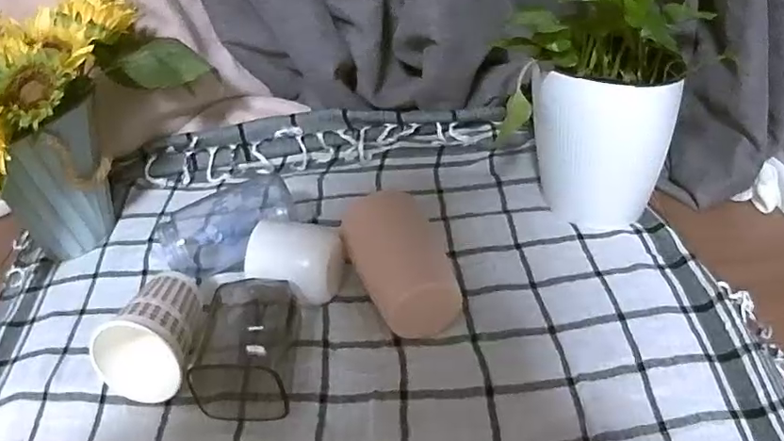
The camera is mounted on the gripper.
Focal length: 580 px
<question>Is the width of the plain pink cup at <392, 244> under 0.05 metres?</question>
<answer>No</answer>
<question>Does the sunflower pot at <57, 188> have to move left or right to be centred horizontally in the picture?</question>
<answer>Right</answer>
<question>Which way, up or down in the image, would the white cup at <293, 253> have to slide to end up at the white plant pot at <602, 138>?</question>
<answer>Up</answer>
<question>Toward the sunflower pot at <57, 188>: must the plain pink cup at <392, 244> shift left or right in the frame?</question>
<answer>Left</answer>
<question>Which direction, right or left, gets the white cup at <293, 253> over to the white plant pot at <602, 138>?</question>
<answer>Right</answer>
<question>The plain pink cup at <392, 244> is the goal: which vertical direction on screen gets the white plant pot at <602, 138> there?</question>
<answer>Down</answer>
